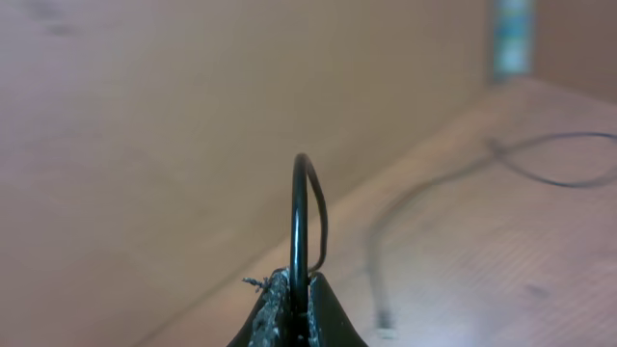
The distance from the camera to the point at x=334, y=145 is sixty-one centimetres.
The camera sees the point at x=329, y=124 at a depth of fifty-eight centimetres.
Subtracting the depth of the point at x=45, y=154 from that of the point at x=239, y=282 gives twenty-seven centimetres.
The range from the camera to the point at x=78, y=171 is forty-four centimetres.
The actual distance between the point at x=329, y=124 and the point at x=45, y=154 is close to forty-three centimetres.
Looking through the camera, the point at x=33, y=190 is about forty-three centimetres away.
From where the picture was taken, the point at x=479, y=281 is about forty-eight centimetres away.
